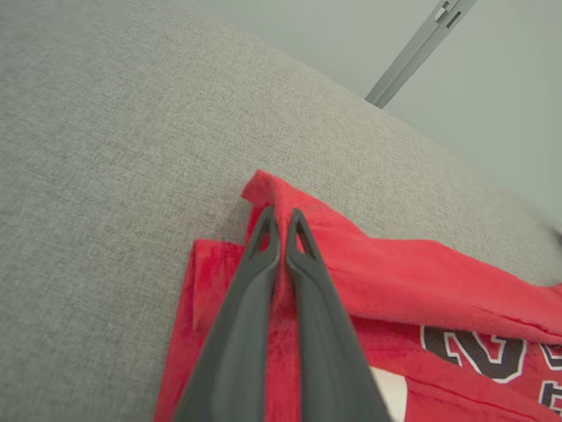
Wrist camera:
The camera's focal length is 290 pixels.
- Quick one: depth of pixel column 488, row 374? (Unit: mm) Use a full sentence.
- The distance between the lens and pixel column 488, row 374 is 176 millimetres.
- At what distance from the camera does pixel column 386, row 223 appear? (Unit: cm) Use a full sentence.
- Relative to the camera, pixel column 386, row 223 sits at a depth of 21.4 centimetres.
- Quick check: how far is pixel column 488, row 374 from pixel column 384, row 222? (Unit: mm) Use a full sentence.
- Pixel column 384, row 222 lies at a distance from pixel column 488, row 374 of about 112 millimetres.
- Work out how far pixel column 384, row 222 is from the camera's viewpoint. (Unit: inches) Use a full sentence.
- Pixel column 384, row 222 sits 8.4 inches from the camera.
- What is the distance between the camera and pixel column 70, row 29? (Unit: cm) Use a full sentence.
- The camera is separated from pixel column 70, row 29 by 18.1 centimetres.
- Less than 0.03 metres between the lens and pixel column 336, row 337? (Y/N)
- N
